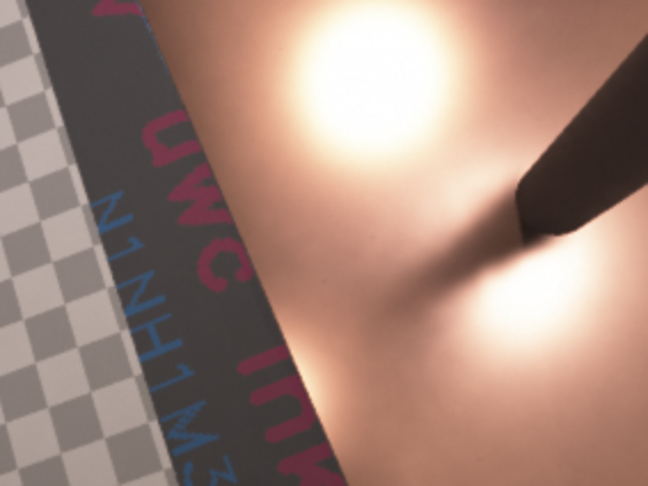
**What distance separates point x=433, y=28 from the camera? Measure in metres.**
Approximately 1.072 m.

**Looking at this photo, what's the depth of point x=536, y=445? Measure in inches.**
38.6 in from the camera.

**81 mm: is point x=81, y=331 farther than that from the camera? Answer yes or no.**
yes

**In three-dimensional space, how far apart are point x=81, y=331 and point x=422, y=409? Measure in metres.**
Approximately 0.844 m.

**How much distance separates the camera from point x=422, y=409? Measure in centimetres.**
Maybe 98.8 cm.

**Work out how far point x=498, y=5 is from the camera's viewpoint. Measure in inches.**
Maybe 42.4 in.

